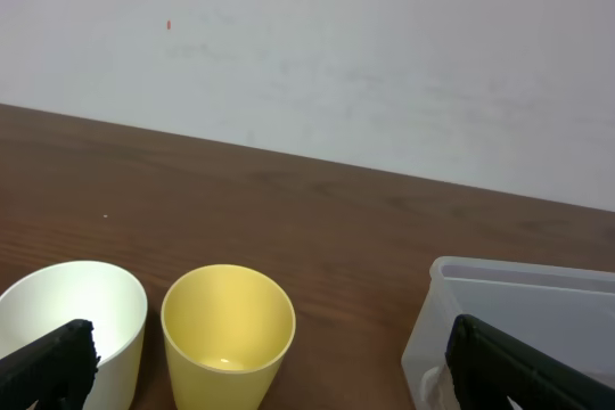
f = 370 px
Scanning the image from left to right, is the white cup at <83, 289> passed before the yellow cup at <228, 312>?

yes

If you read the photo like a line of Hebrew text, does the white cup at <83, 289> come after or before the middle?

after

